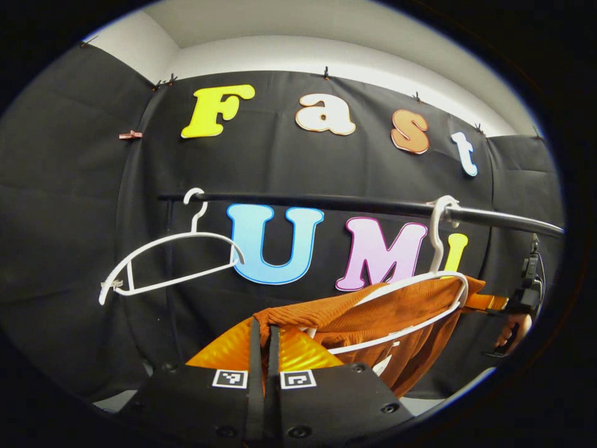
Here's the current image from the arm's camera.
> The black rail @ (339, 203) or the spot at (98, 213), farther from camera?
the spot at (98, 213)
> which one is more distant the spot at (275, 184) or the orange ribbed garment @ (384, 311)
the spot at (275, 184)
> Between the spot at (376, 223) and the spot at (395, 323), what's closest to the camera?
the spot at (395, 323)
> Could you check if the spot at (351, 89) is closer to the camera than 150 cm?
yes
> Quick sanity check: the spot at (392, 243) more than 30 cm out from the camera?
yes
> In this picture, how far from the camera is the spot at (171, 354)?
around 64.3 cm
